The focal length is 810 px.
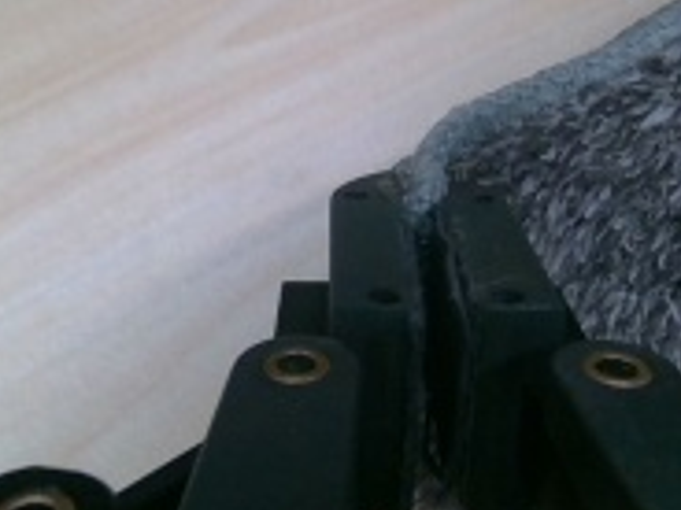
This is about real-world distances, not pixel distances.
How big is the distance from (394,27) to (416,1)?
0.01 m

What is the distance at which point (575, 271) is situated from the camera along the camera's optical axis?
163mm

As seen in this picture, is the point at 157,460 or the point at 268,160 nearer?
the point at 157,460

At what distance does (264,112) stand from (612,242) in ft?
0.28

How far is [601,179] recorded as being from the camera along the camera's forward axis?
163mm

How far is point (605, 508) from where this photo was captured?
6.4cm

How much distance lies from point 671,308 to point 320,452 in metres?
0.13

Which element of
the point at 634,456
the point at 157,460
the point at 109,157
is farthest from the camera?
the point at 109,157

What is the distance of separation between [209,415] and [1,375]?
0.04 meters

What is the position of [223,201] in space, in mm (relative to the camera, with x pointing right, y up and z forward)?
(-26, 12, 181)

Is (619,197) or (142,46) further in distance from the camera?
(142,46)

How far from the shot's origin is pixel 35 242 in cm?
17.5

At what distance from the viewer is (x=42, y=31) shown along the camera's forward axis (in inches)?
7.68

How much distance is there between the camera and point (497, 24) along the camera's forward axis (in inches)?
8.02

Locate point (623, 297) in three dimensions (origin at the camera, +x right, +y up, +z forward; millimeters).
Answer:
(58, -9, 166)

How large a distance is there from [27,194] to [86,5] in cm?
5.3

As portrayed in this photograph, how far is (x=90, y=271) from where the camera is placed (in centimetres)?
17.3

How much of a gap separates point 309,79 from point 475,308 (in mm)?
125

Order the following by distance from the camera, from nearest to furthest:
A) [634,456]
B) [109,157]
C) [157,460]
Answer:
1. [634,456]
2. [157,460]
3. [109,157]

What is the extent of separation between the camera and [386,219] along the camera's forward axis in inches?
4.04

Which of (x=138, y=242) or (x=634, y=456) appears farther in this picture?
(x=138, y=242)

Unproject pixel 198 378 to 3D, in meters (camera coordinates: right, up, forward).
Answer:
(-0.029, -0.025, 0.166)

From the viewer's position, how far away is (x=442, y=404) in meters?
0.09
